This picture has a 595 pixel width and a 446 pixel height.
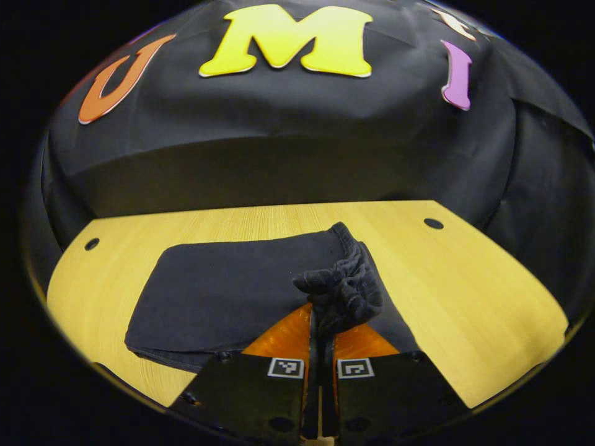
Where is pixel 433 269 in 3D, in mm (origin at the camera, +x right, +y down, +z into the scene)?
(247, 99, 293)

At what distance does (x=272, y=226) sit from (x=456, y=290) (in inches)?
15.42

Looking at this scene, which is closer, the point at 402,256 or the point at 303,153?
the point at 402,256

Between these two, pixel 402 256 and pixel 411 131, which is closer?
pixel 402 256

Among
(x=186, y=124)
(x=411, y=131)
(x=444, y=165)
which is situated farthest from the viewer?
(x=444, y=165)

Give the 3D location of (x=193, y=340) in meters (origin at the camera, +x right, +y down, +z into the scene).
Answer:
(-0.113, 0.133, 0.149)

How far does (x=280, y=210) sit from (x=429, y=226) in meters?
0.393

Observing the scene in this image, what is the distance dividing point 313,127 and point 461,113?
1.718 feet

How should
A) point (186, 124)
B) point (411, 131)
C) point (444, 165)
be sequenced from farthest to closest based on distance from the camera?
point (444, 165) → point (411, 131) → point (186, 124)

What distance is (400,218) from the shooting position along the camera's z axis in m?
0.463

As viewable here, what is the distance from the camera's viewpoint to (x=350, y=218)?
1.517ft

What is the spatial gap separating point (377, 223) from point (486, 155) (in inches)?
26.46

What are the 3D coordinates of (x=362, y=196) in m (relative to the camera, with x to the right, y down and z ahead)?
(0.182, -0.087, 0.531)

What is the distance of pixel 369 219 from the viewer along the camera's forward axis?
0.457m

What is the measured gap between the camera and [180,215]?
453 millimetres

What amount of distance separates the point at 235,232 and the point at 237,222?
0.042 metres

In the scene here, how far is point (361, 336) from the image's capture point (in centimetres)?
9.1

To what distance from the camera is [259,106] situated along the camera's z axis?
1.104 ft

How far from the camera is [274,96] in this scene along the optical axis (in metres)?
0.328

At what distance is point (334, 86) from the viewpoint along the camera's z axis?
328mm

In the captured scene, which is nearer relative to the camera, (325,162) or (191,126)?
(191,126)

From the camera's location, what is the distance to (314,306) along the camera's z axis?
0.129 metres

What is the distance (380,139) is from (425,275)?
1.237 ft
